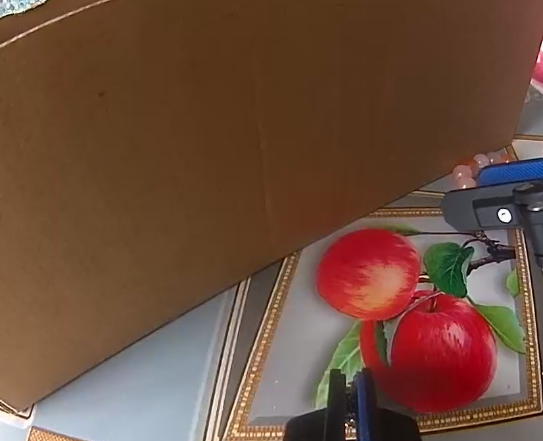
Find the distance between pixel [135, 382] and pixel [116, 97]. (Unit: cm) 9.4 cm
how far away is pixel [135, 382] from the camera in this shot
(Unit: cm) 12.8 cm
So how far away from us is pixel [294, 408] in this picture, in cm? 11.6 cm
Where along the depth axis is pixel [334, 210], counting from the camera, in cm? 16.0 cm
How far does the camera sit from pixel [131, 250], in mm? 116 mm
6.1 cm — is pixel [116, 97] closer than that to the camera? no
